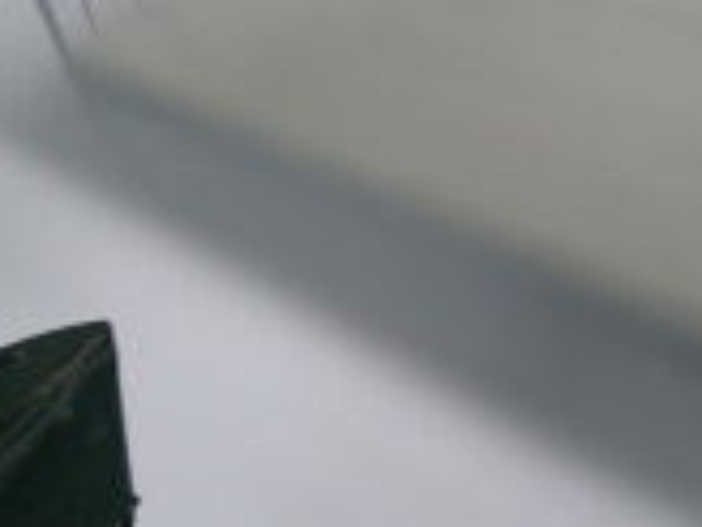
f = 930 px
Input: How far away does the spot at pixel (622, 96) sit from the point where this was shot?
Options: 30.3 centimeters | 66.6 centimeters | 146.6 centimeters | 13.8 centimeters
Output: 30.3 centimeters
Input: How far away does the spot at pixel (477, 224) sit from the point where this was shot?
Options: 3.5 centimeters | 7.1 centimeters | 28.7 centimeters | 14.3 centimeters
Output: 28.7 centimeters
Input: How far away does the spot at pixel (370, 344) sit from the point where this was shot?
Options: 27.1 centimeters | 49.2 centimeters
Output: 27.1 centimeters
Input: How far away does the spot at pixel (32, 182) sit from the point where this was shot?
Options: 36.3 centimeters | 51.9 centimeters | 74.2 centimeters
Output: 36.3 centimeters
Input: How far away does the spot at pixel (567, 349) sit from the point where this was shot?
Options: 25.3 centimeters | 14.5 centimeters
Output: 25.3 centimeters
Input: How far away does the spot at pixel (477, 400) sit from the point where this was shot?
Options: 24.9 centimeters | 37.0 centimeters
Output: 24.9 centimeters
